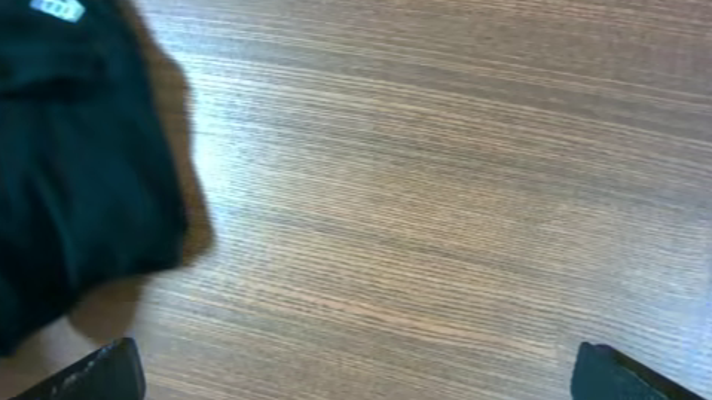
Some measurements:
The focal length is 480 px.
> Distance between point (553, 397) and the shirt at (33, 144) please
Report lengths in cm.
around 33.7 cm
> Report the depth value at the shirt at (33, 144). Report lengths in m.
around 0.281 m
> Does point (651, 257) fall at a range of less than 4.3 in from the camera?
no
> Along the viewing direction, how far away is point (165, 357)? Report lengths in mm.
around 316 mm
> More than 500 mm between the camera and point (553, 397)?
no
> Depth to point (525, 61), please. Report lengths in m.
around 0.289 m
